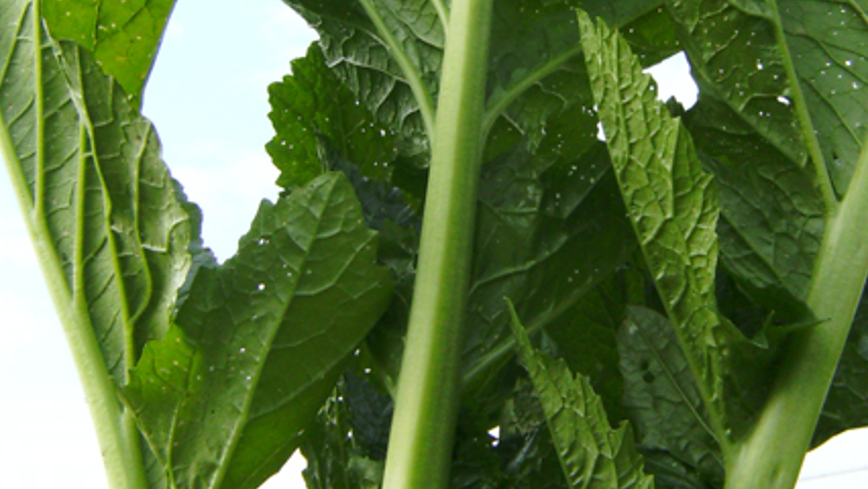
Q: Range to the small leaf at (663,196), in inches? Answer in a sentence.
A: The range from the camera to the small leaf at (663,196) is 21.0 in.
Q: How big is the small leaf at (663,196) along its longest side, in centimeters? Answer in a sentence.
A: Tip to tip, the small leaf at (663,196) measures about 13.3 cm.
